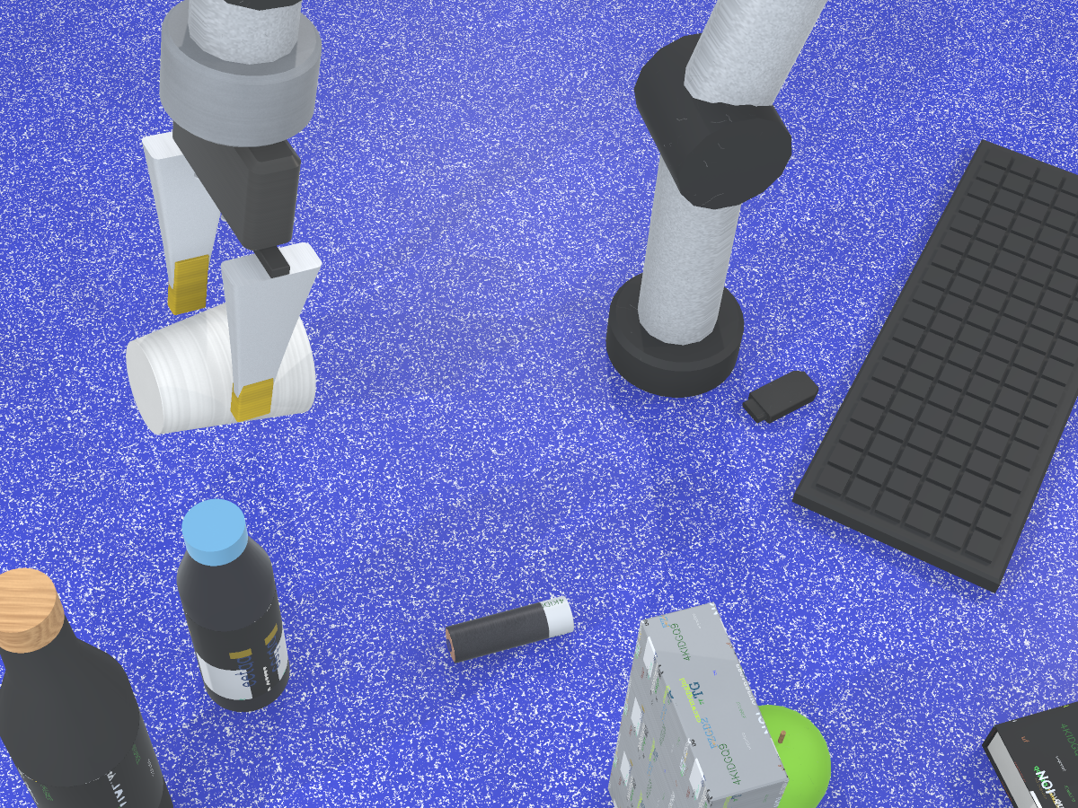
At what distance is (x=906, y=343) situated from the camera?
3.331 ft

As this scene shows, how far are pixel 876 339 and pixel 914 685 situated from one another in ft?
0.80

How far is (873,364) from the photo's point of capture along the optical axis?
3.299 ft

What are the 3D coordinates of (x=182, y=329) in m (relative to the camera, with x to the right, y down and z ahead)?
(-0.199, -0.041, 0.875)

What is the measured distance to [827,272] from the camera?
3.515ft

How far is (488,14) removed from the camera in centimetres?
122.0

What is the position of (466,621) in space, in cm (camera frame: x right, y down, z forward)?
(-4.1, 12.2, 87.6)

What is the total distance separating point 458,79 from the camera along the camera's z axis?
3.848 feet

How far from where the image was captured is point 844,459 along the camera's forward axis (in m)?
0.96

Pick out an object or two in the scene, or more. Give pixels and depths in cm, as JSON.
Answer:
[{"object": "battery", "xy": [509, 629], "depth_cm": 87.1}, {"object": "plug", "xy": [781, 397], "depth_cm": 99.3}]

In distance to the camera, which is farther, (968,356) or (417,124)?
(417,124)

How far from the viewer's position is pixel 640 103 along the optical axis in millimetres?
875

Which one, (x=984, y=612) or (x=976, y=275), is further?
(x=976, y=275)

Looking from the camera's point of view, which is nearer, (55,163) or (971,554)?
(971,554)

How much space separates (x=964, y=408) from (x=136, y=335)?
53.1cm

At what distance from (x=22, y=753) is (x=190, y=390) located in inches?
9.52

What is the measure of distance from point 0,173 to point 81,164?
5.5 centimetres

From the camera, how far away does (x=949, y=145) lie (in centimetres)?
115.3
